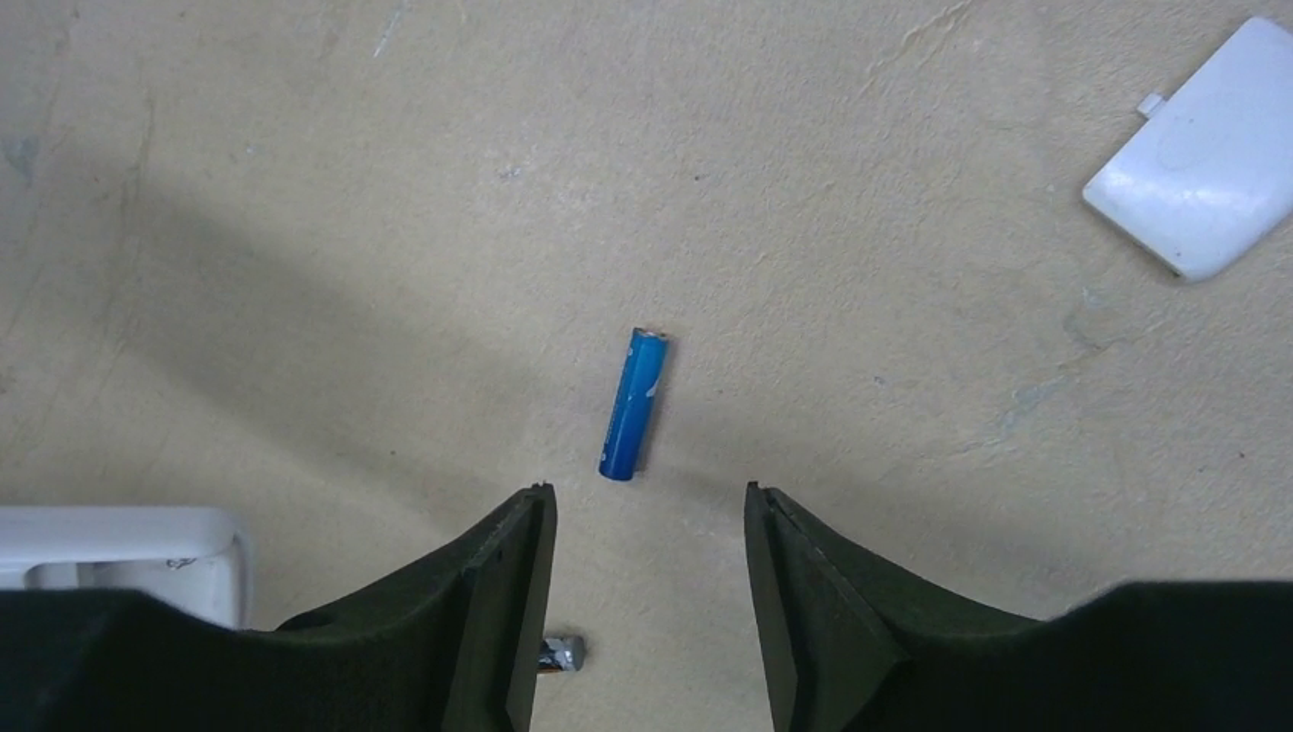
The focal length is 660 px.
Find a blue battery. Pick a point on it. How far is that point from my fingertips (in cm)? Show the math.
Where the fingertips would meet: pixel (650, 492), depth: about 14.8 cm
Blue battery: pixel (648, 343), depth: about 17.8 cm
Ahead = object depth - fingertip depth = 17.8 - 14.8 = 3.0 cm
Right of the fingertips: about -0.1 cm
Down from the fingertips: about -3.5 cm
Straight-line distance = sqrt(ahead^2 + right^2 + down^2) = sqrt(3.0^2 + (-0.1)^2 + (-3.5)^2) = 4.6 cm
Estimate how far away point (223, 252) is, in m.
0.217
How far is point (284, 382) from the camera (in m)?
0.218
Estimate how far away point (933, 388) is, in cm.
17.1
